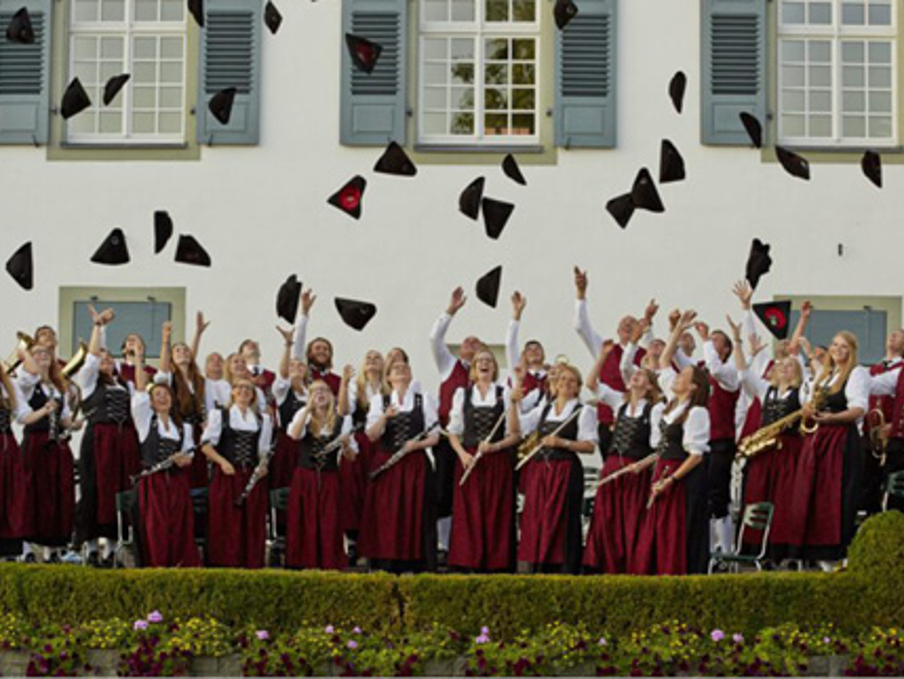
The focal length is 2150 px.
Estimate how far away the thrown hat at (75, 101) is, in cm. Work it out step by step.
Endpoints: (59, 112), (88, 95)
True size ≈ 30.4 cm
Apparent size = √((88 − 59)² + (112 − 95)²) = 34 px
Depth = focal length × true size ÷ apparent size = 2150 × 30.4 ÷ 34 = 1922.4 cm
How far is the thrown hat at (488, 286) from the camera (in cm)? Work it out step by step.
Endpoints: (498, 265), (489, 307)
True size ≈ 37.7 cm
Apparent size = √((498 − 489)² + (307 − 265)²) = 43 px
Depth = focal length × true size ÷ apparent size = 2150 × 37.7 ÷ 43 = 1885.0 cm
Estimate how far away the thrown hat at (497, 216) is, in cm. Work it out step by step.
Endpoints: (496, 199), (496, 239)
True size ≈ 36.6 cm
Apparent size = 239 − 199 = 40 px
Depth = focal length × true size ÷ apparent size = 2150 × 36.6 ÷ 40 = 1967.2 cm
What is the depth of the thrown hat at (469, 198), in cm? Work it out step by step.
Endpoints: (480, 176), (471, 219)
True size ≈ 39.7 cm
Apparent size = √((480 − 471)² + (219 − 176)²) = 44 px
Depth = focal length × true size ÷ apparent size = 2150 × 39.7 ÷ 44 = 1939.9 cm
